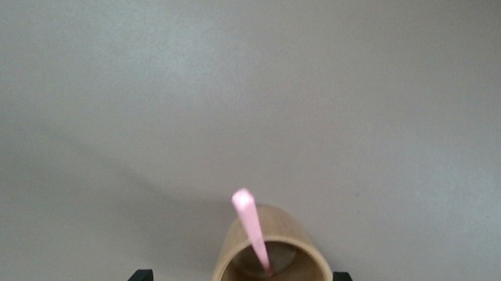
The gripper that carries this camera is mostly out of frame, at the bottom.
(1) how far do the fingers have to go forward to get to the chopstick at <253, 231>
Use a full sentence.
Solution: Ignoring sideways offset, the chopstick at <253, 231> is ahead of the fingertips along the tool axis by 6mm.
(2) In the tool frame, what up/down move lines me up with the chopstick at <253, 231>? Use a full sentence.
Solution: In the gripper frame, the vertical correction needed to align with the chopstick at <253, 231> is 23mm up.
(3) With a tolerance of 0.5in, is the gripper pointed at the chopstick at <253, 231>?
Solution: Nope
